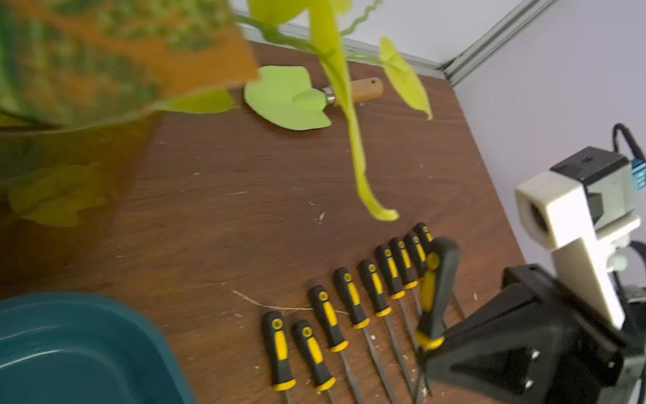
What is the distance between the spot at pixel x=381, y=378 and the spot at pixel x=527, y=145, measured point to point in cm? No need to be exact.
54

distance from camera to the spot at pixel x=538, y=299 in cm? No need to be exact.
19

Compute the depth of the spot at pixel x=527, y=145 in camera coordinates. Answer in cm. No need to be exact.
66

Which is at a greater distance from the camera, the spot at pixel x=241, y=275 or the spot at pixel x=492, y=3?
spot at pixel x=492, y=3

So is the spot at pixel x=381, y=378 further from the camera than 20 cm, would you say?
yes

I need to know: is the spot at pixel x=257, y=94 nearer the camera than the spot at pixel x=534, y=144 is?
yes

